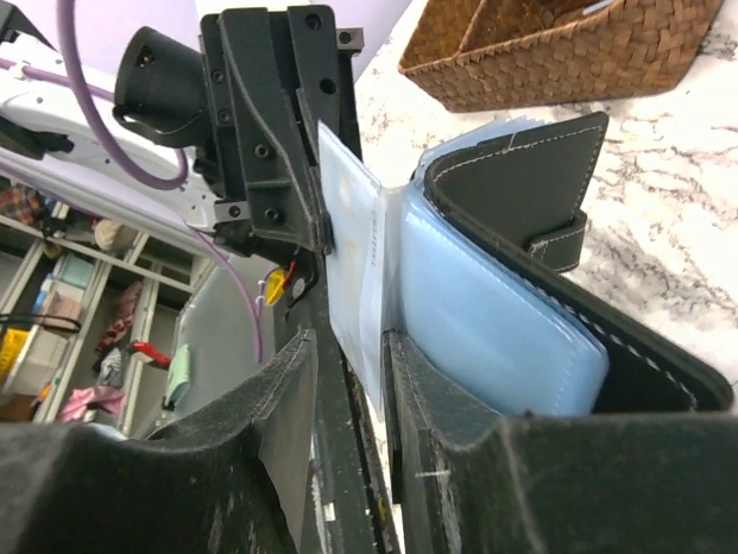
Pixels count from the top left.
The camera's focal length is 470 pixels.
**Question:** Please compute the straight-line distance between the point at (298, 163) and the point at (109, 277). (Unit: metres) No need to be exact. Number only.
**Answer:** 3.11

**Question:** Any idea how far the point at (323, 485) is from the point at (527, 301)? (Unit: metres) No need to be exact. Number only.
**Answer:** 0.41

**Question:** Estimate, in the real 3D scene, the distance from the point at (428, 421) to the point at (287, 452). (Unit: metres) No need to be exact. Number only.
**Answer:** 0.04

